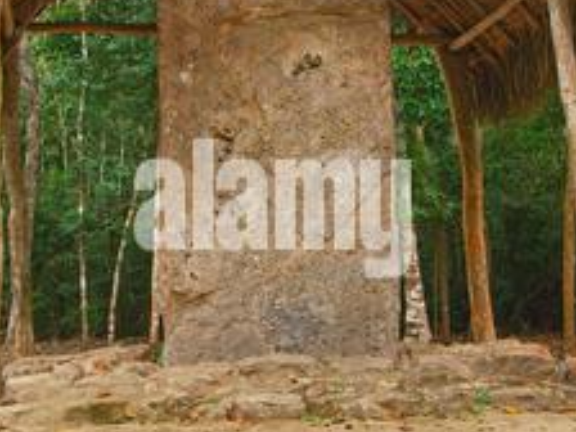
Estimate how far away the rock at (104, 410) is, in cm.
512.9
